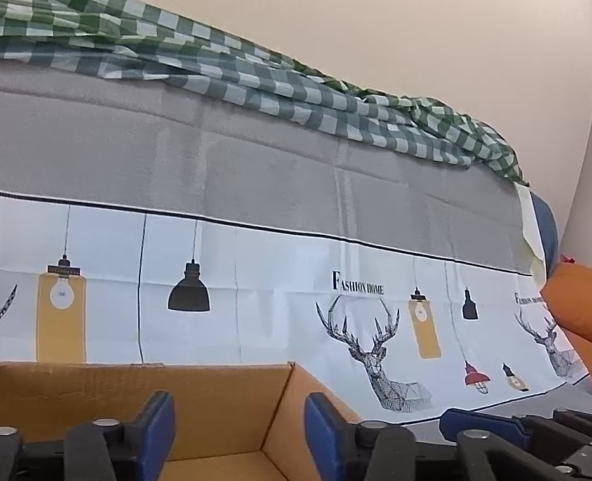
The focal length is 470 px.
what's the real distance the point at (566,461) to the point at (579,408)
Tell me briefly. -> Close to 92.2cm.
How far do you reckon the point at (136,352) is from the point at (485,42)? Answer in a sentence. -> I'd say 125.0cm.
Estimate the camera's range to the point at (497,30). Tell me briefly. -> About 124.6cm.
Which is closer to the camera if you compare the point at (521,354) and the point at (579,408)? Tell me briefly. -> The point at (579,408), it seems.
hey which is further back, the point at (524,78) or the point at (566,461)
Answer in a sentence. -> The farther one is the point at (524,78).
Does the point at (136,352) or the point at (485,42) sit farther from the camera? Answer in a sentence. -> I think the point at (485,42).
